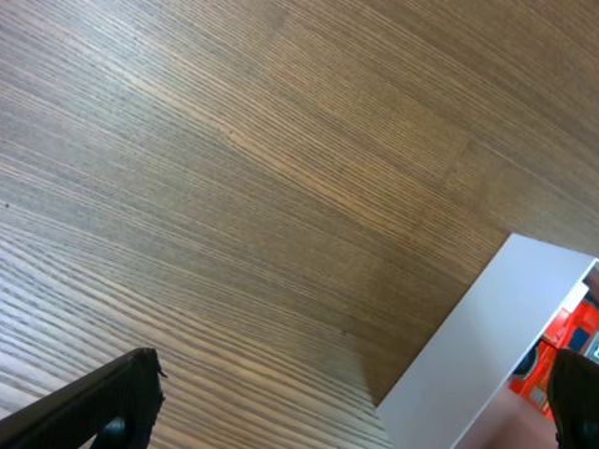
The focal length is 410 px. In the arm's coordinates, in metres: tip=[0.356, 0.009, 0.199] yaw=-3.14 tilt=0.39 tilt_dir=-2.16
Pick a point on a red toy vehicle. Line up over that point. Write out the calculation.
Red toy vehicle: at (573, 328)
Going straight down, the gripper lands at: (291, 232)
Error right in the picture: about 0.208 m
Error up in the picture: about -0.071 m
Picture right, in the arm's axes = (cos(yaw), sin(yaw)) = (cos(-3.14), sin(-3.14)) = (-1.000, -0.002)
Picture up, in the arm's axes = (-sin(yaw), cos(yaw)) = (0.002, -1.000)
Move = error right * picture right + error up * picture up = 0.208 * (-1.000, -0.002) + (-0.071) * (0.002, -1.000) = (-0.208, 0.071) m
Goal = tip + move = (0.356, 0.009) + (-0.208, 0.071) = (0.148, 0.080) m
Distance to move = sqrt((-0.208)^2 + 0.071^2) = 0.220 m
Lined up to begin with (within 0.02 m)? 0.220 >= 0.02, so no
